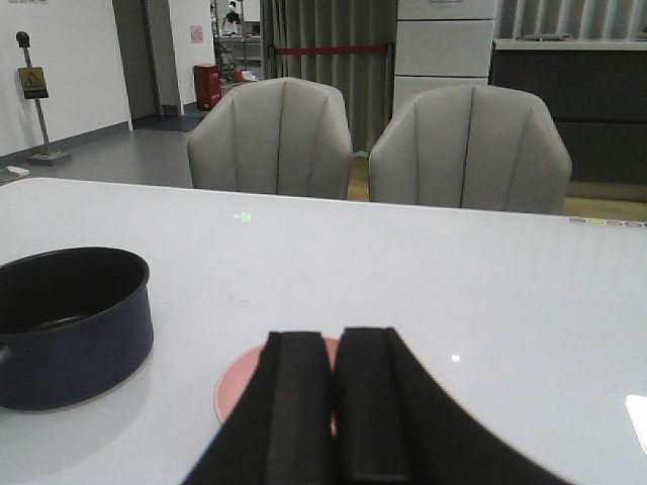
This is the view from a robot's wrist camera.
Depth to the spot at pixel (149, 190), please. No need to be exact. Spell it out.
one thousand thirty millimetres

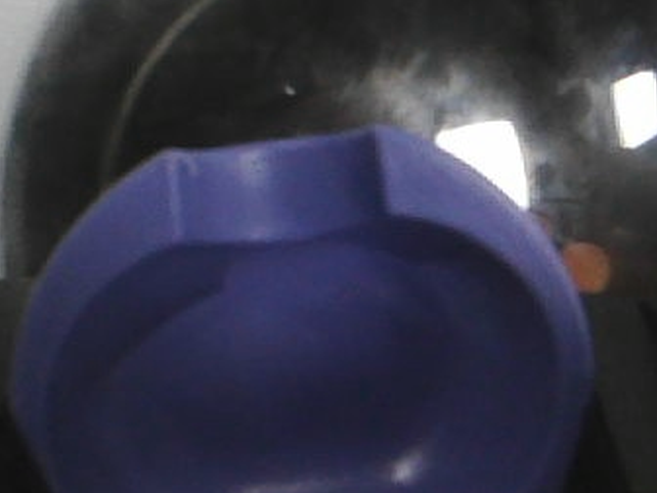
Depth to the spot at pixel (331, 417), please. No need to be exact. Spell it out.
ninety-three millimetres

